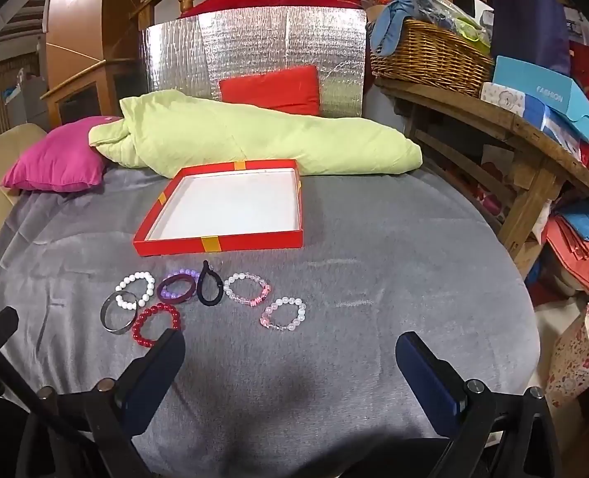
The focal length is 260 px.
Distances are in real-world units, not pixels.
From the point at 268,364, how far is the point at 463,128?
1.079 meters

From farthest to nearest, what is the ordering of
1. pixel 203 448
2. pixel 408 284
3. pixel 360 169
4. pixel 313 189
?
pixel 360 169
pixel 313 189
pixel 408 284
pixel 203 448

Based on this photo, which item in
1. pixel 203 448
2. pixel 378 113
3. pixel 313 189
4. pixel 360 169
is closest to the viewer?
pixel 203 448

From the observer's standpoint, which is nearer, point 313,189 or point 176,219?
point 176,219

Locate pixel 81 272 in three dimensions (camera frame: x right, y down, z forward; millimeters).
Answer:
(-362, 50, 315)

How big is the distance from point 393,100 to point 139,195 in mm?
1113

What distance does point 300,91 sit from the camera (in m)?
0.914

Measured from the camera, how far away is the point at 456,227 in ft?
1.370

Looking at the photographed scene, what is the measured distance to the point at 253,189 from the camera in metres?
0.491

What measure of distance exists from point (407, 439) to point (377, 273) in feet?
0.697

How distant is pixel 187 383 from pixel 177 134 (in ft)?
1.717

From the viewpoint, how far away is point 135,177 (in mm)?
585

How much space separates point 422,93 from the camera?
59.4 cm

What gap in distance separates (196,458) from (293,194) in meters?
0.437

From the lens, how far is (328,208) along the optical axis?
44.6 centimetres

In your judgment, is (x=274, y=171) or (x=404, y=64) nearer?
(x=274, y=171)

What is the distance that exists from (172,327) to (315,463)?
21.1 cm

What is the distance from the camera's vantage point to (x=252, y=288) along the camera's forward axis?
0.989ft

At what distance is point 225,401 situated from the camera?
19.7 cm

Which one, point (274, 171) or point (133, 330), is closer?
point (133, 330)

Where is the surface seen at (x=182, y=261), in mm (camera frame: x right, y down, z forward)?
(-161, 31, 340)

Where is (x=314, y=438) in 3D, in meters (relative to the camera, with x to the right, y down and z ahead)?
(0.019, 0.177, 0.175)

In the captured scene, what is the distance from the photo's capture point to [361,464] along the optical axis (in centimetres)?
15.1
